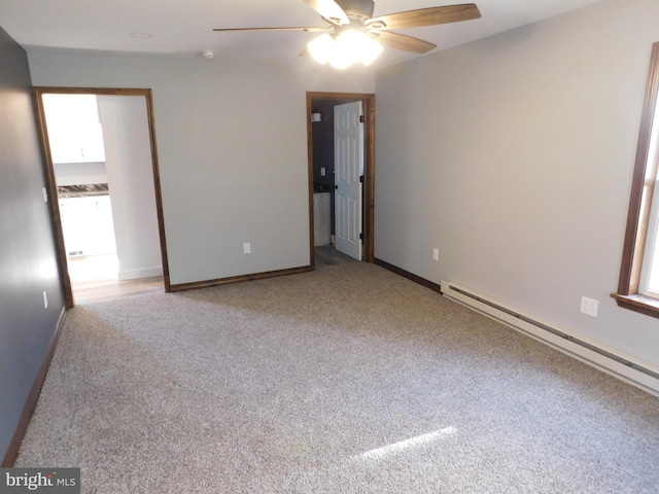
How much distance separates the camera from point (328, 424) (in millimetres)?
2301

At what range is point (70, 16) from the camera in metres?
2.65

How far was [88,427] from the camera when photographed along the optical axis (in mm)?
2283

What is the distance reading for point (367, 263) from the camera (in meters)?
5.34

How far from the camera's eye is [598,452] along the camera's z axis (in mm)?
2064

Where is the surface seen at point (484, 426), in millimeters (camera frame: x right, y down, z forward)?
(824, 955, 2270)

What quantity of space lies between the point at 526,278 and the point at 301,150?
8.83 feet

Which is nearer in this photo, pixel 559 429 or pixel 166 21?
pixel 559 429

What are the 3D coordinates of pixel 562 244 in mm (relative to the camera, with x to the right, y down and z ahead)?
(1634, -18, 2990)

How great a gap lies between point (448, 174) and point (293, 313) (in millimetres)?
1914

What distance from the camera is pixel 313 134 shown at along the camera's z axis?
21.7 feet

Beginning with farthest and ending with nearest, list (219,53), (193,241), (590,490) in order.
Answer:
(193,241) > (219,53) > (590,490)

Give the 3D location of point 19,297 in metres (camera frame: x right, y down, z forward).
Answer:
(-1.79, 0.29, 2.46)

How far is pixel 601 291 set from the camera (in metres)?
2.78

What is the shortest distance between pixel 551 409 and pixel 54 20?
3.82 metres

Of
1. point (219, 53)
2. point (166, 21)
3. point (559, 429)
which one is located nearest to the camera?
point (559, 429)

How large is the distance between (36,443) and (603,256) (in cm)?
343

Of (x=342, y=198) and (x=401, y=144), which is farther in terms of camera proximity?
(x=342, y=198)

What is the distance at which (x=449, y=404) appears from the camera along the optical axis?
247 centimetres

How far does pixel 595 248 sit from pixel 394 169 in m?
2.35

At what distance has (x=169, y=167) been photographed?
166 inches

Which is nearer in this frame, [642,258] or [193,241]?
[642,258]

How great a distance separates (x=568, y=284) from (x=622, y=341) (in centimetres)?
48
